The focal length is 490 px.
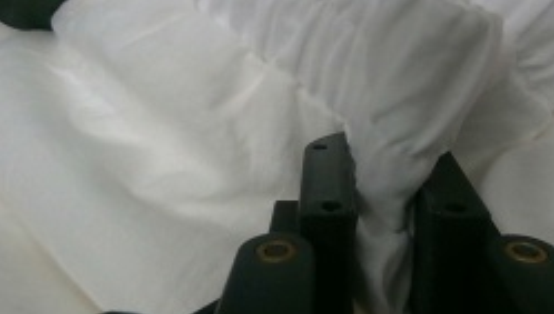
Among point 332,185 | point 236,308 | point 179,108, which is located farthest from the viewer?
point 179,108

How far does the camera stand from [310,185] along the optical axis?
8.0cm

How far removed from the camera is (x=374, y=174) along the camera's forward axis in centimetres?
8.4

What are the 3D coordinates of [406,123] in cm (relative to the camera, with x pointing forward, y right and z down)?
(8.1, 2.2, -0.6)

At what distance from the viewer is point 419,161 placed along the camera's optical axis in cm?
8.1

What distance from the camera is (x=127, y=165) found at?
13.8cm

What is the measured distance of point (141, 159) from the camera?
5.44 inches

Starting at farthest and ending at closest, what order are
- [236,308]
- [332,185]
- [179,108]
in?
[179,108]
[332,185]
[236,308]

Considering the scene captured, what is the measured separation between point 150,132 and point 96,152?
1.6 centimetres

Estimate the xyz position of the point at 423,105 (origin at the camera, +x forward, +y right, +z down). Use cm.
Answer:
(7.9, 2.5, -0.9)

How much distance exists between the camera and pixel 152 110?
0.14 meters

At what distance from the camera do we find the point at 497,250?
2.59 inches

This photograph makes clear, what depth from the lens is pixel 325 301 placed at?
0.08m

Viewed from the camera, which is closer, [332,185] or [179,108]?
[332,185]

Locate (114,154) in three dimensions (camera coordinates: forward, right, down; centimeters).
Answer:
(14.1, -4.5, -0.1)

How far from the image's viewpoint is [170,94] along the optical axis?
0.465 ft

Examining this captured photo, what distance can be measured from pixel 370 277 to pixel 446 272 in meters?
0.01

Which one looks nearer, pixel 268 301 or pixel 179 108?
pixel 268 301

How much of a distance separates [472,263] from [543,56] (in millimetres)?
71

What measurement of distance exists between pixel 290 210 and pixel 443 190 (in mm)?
26

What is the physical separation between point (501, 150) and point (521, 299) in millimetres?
59

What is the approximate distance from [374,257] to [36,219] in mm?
92
